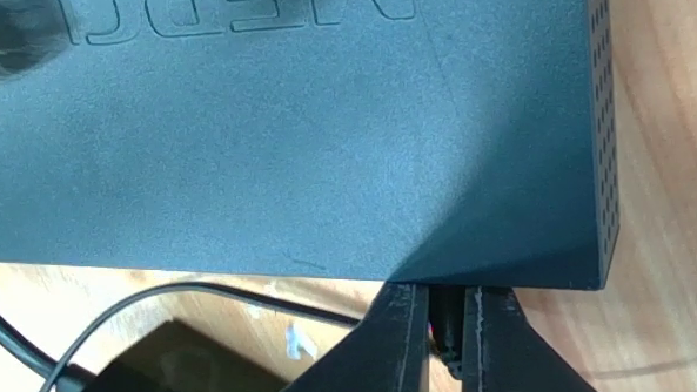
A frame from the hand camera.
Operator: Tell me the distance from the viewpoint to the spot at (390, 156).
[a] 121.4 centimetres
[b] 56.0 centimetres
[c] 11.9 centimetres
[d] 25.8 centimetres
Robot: c
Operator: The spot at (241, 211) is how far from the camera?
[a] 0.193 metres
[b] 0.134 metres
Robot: b
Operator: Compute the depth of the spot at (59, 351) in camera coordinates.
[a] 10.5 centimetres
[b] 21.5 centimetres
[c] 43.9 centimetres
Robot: b
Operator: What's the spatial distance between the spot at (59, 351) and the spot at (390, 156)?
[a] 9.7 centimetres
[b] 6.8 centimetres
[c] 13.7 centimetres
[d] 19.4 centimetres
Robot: c
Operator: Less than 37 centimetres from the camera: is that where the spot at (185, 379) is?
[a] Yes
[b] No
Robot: a
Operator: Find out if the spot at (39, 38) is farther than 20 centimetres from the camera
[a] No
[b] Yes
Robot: a
